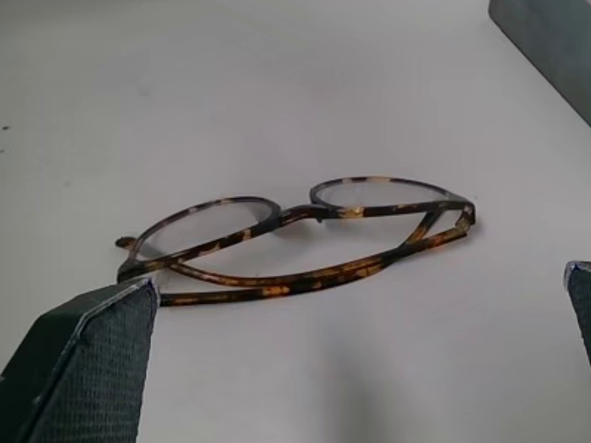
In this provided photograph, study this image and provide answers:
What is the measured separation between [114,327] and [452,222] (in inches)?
6.55

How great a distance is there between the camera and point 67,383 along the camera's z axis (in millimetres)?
64

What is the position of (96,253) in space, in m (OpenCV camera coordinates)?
(-0.072, 0.012, 0.211)

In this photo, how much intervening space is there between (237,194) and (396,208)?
0.062 meters

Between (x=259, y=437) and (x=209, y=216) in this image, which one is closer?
(x=259, y=437)

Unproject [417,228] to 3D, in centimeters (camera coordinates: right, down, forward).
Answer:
(4.6, 0.3, 21.8)

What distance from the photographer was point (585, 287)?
9.5 centimetres

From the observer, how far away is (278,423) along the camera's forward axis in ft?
0.567

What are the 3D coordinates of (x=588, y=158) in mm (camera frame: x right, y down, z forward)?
(128, -27, 253)

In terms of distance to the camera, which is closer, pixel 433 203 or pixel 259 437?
pixel 259 437

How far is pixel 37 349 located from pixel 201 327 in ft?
0.417

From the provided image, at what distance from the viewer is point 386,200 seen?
22.9 cm

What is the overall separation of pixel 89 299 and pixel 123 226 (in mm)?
143

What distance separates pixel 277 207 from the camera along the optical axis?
22.5 centimetres

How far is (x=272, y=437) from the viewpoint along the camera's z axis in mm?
170

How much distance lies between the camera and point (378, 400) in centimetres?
17.8

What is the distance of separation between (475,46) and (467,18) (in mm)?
24

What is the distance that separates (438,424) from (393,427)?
0.014 meters

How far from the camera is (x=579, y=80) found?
0.270 metres

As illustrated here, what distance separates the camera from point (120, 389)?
0.080 m
